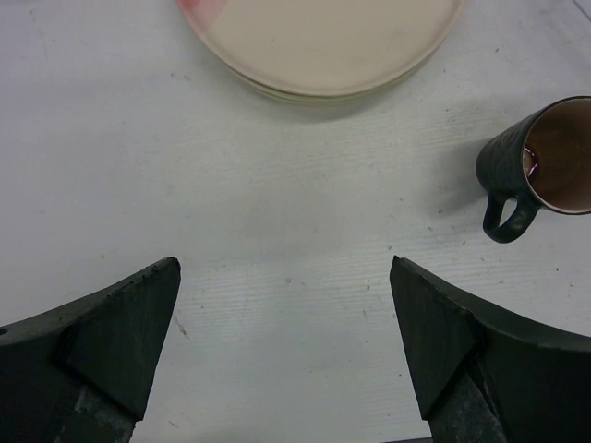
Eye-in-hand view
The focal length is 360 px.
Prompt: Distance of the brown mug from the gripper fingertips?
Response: Distance from the claw tips to the brown mug is estimated at 23.9 centimetres.

